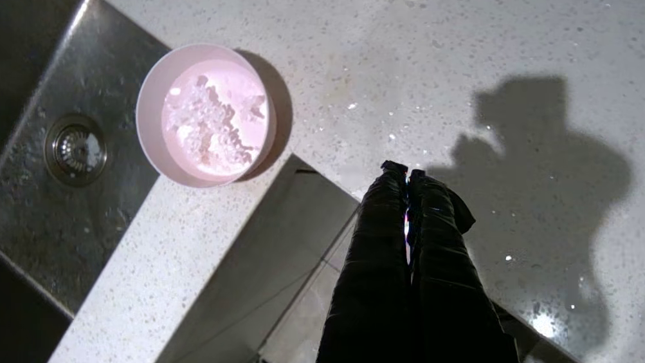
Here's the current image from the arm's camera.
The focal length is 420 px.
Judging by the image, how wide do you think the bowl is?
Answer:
11.9cm
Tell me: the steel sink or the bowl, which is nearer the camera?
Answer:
the bowl
